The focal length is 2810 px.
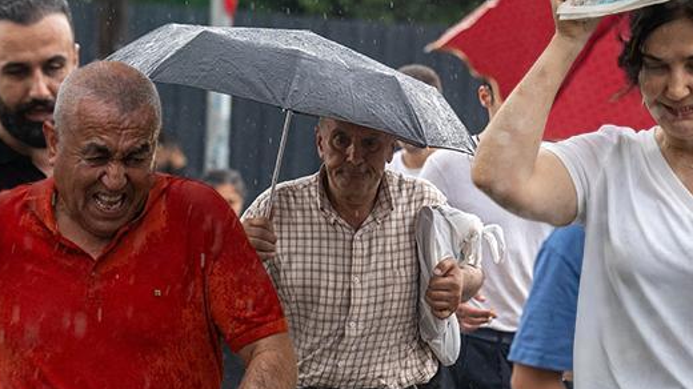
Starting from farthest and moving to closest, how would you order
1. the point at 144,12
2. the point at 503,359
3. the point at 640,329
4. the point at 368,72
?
1. the point at 144,12
2. the point at 503,359
3. the point at 368,72
4. the point at 640,329

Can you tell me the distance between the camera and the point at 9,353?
726 cm

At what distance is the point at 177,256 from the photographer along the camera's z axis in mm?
7294

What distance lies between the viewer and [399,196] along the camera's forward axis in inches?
393

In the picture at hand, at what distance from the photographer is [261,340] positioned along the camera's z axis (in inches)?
289

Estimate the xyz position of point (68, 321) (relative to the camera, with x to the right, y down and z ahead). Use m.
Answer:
(-0.71, 0.32, 7.17)

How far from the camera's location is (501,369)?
40.7ft

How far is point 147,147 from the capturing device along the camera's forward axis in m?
7.41

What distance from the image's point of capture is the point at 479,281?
9957 millimetres

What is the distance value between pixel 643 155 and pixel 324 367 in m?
3.03

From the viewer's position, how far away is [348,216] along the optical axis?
988cm

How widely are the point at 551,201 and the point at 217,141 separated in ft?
67.2

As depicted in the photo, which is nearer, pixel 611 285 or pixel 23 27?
pixel 611 285

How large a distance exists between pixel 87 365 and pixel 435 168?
5867mm

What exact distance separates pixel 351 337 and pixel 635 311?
3176 mm

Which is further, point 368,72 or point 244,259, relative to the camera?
point 368,72

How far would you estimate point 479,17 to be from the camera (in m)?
8.67

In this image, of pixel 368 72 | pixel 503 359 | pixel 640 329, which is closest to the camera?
pixel 640 329

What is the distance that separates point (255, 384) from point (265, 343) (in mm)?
134

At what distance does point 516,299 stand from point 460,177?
0.62 m

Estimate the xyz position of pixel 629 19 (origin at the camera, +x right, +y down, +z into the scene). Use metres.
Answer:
(0.70, -0.43, 6.97)

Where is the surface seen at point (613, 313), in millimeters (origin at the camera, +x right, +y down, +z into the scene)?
(634, 283, 6666)

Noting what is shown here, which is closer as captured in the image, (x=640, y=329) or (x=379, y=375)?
(x=640, y=329)
